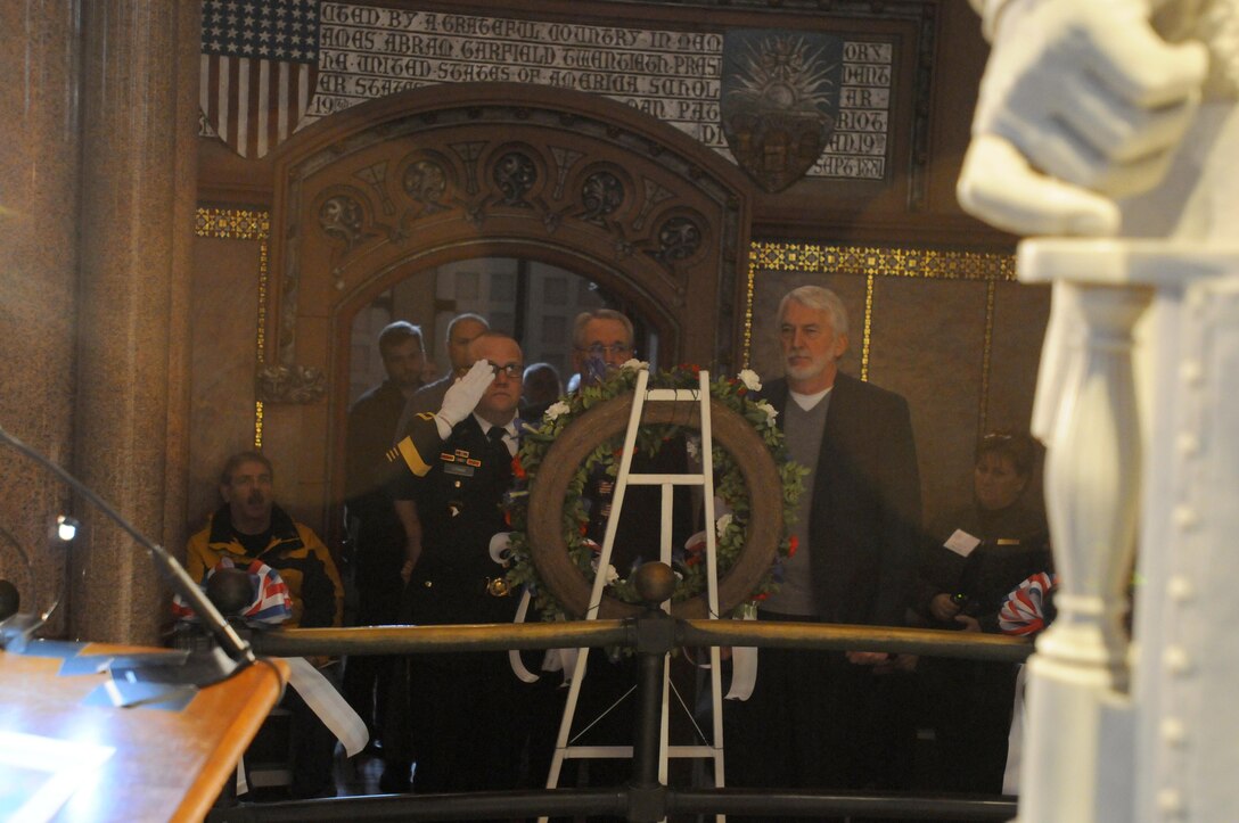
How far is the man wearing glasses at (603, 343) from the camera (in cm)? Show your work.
Edges: (594, 309), (594, 383)
Actual size ≈ 31.3 cm
Size in the image = 383 − 309 = 74 px
Focal length ≈ 1520 px
Distance = focal length × actual size ÷ size in the image = 1520 × 31.3 ÷ 74 = 642.9 cm
